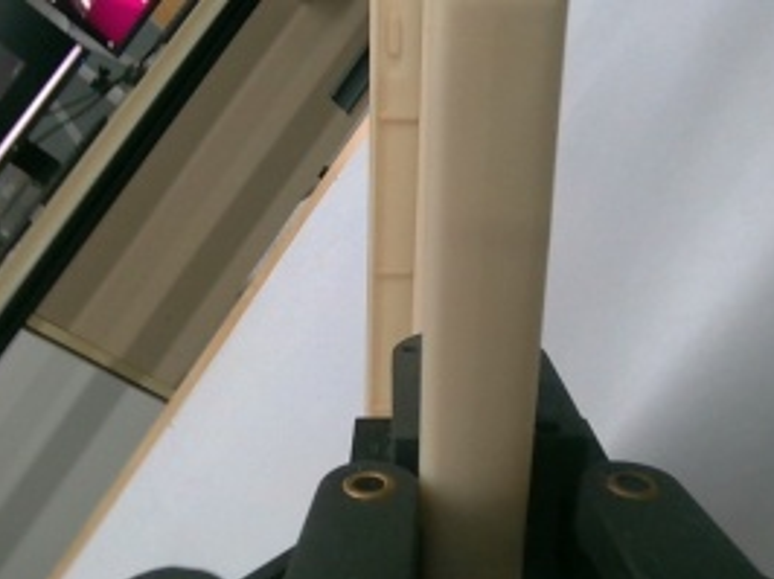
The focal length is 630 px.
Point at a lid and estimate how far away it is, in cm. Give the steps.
Location: (487, 292)
Opposite edges: (422, 346), (539, 350)
Span in pixels = √((539 − 422)² + (350 − 346)²) = 117 px
Actual span ≈ 1.3 cm
Depth = focal length × actual span / span in pixels = 630 × 1.3 / 117 = 7.0 cm
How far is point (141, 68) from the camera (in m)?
1.37
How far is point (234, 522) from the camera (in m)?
0.30
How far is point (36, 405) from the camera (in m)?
1.32
